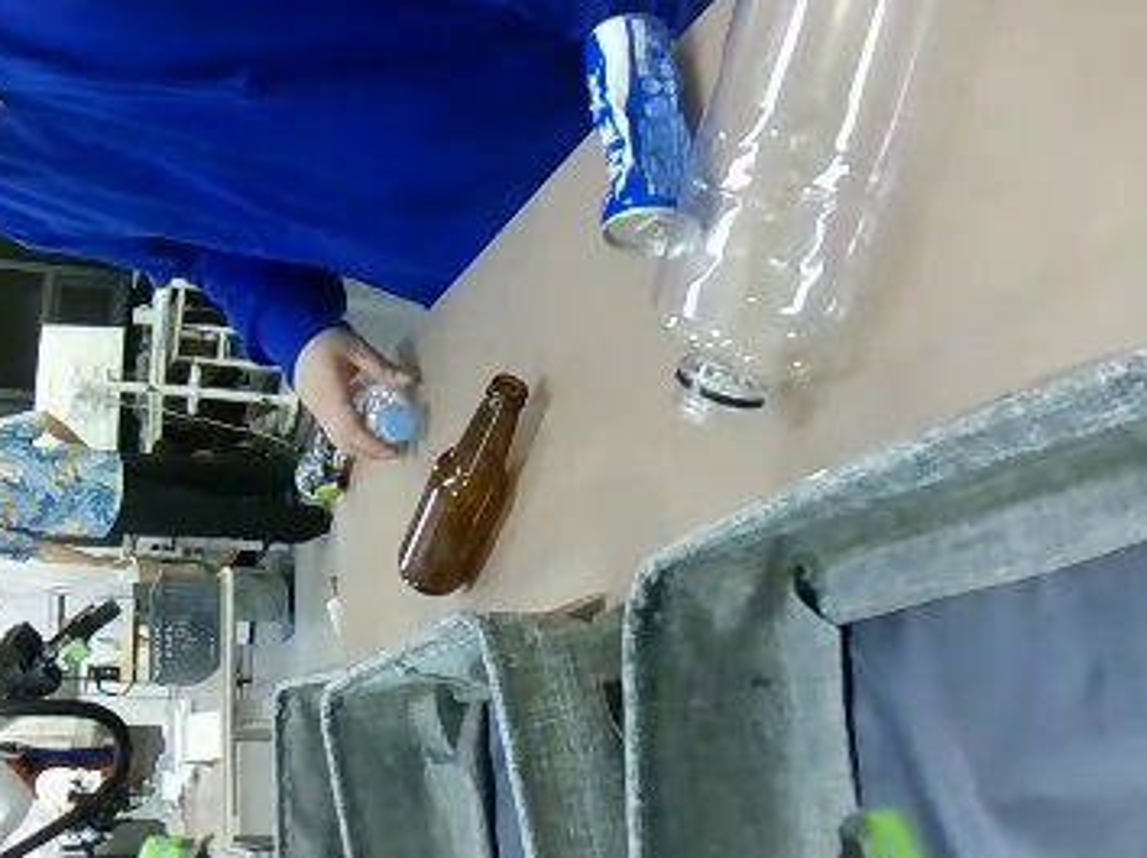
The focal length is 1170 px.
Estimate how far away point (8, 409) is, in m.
5.267
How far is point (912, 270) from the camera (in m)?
0.442
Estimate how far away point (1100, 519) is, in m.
0.339
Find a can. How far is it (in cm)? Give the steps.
Pixel: (639, 127)
Edges: (596, 137), (693, 127)
Size in the image = sqrt((693 - 596)^2 + (137 - 127)^2) = 98 px
Physical size ≈ 5.2 cm
Distance = focal length * physical size / size in the image = 1170 * 5.2 / 98 = 62.1 cm
